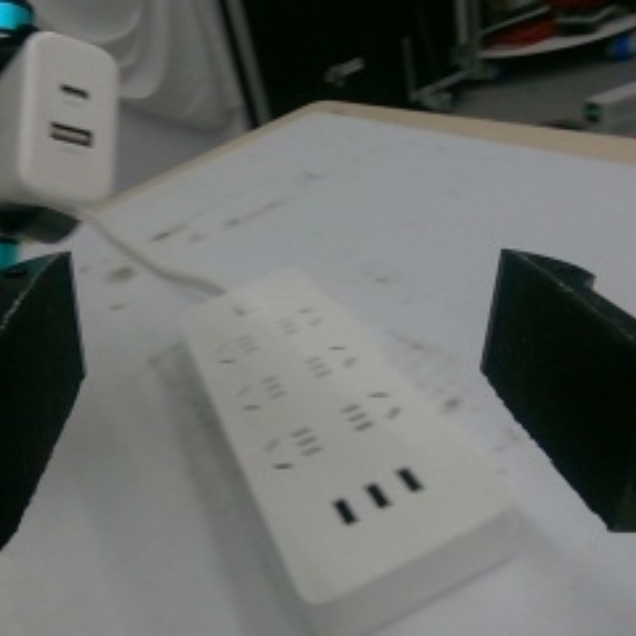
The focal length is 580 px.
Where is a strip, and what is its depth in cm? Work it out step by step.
Location: (340, 433)
Opposite edges: (247, 489), (420, 397)
Apparent span = sqrt((420 - 247)^2 + (489 - 397)^2) = 196 px
True span: about 8.5 cm
Distance = focal length * true span / apparent span = 580 * 8.5 / 196 = 25.2 cm
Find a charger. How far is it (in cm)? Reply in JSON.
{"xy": [54, 125], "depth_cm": 15.9}
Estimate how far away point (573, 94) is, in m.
2.294
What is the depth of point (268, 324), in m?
0.332
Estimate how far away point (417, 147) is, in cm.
55.3
